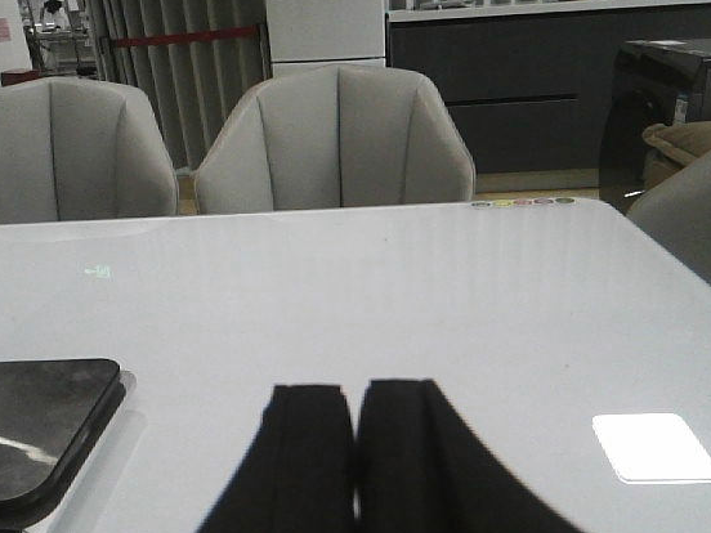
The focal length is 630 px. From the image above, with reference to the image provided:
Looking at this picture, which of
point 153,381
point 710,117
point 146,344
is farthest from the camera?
point 710,117

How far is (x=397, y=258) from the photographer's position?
28.26 inches

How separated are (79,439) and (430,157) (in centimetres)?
80.5

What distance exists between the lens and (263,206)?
1145 mm

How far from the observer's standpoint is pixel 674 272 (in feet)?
2.115

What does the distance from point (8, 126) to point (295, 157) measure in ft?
1.713

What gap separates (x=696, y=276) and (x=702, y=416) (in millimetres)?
240

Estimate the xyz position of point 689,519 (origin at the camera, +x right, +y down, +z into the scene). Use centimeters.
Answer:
(18.1, 13.7, 35.4)

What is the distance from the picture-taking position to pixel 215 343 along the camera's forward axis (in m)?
0.555

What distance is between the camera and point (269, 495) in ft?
0.276

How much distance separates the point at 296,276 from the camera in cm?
68.2

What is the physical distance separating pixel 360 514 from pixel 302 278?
58.9 centimetres

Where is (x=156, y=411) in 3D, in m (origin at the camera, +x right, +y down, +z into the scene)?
(-0.145, 0.106, 0.463)

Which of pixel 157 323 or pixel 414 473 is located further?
pixel 157 323

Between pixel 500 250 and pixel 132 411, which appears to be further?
pixel 500 250

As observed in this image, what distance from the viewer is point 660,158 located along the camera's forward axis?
5.257 ft

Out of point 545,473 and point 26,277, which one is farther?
point 26,277

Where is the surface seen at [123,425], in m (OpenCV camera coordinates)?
(-0.164, 0.112, 0.448)

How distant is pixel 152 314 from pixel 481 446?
56.0 cm

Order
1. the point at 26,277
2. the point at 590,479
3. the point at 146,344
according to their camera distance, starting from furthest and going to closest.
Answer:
the point at 26,277, the point at 146,344, the point at 590,479

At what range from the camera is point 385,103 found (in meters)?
1.124

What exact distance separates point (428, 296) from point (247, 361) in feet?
0.632

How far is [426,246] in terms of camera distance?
0.742m
